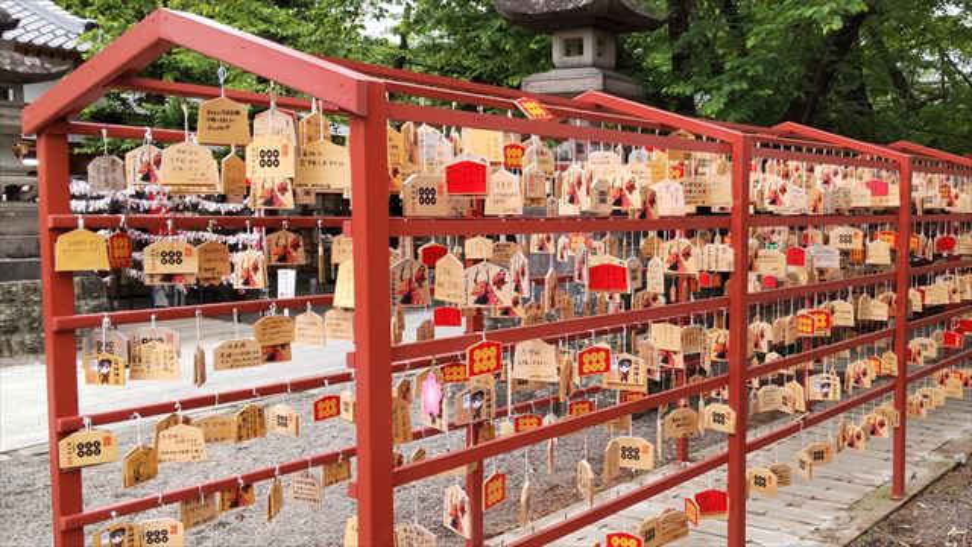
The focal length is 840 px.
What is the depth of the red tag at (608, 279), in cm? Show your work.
Opposite edges: (587, 278), (628, 278)
Actual size: about 15.9 cm
Size in the image = 628 - 587 = 41 px
Depth = focal length * actual size / size in the image = 840 * 15.9 / 41 = 325.8 cm
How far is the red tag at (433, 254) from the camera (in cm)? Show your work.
Opposite edges: (418, 251), (448, 251)
Actual size: about 11.6 cm
Size in the image = 448 - 418 = 30 px
Depth = focal length * actual size / size in the image = 840 * 11.6 / 30 = 324.8 cm
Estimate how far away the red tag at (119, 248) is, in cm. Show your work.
Opposite edges: (119, 231), (121, 269)
Actual size: about 14.8 cm
Size in the image = sqrt((121 - 119)^2 + (269 - 231)^2) = 38 px
Depth = focal length * actual size / size in the image = 840 * 14.8 / 38 = 327.2 cm
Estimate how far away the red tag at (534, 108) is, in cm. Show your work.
Opposite edges: (521, 96), (547, 120)
Actual size: about 13.2 cm
Size in the image = sqrt((547 - 521)^2 + (120 - 96)^2) = 35 px
Depth = focal length * actual size / size in the image = 840 * 13.2 / 35 = 316.8 cm
